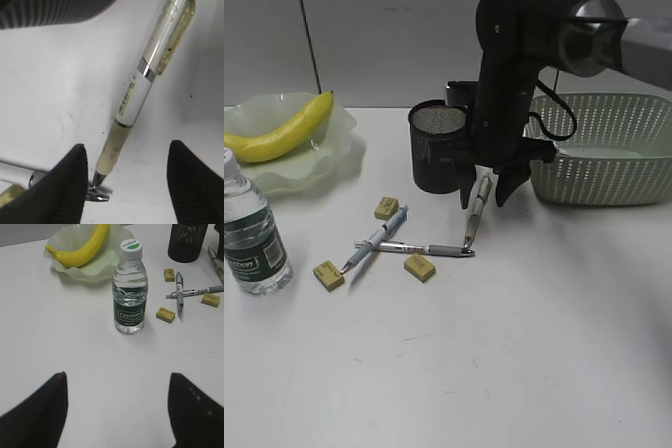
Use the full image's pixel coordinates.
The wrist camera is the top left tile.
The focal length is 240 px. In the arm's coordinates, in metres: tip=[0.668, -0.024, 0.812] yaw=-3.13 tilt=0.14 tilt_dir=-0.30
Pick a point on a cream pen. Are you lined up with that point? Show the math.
Cream pen: pixel (144, 94)
Spot straight below the gripper: (134, 129)
Offset right in the picture ≈ 0.005 m
Offset up in the picture ≈ 0.024 m
Picture right, in the arm's axes = (cos(yaw), sin(yaw)) = (cos(-3.13), sin(-3.13)) = (-1.000, -0.012)
Picture up, in the arm's axes = (-sin(yaw), cos(yaw)) = (0.012, -1.000)
Move = offset right × picture right + offset up × picture up = 0.005 × (-1.000, -0.012) + 0.024 × (0.012, -1.000) = (-0.005, -0.024) m
Goal = tip + move = (0.668, -0.024) + (-0.005, -0.024) = (0.663, -0.048) m
Distance to move = √((-0.005)² + (-0.024)²) = 0.025 m
Lined up (within 0.02 m)? 0.025 ≥ 0.02, so no
